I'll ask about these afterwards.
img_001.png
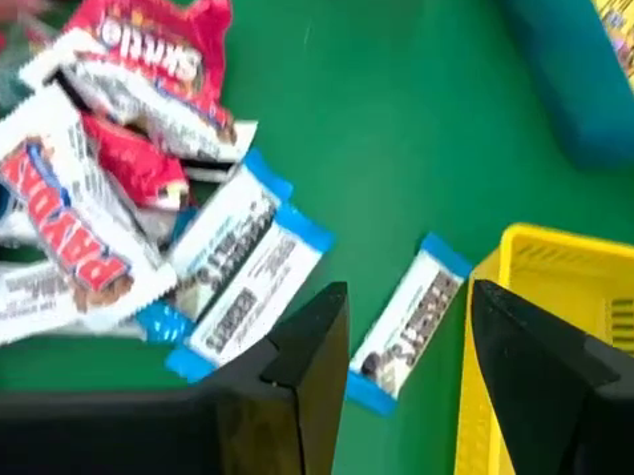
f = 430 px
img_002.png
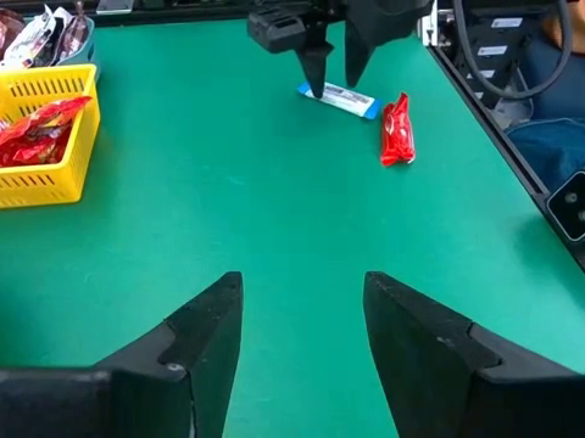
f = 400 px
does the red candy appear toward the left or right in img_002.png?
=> right
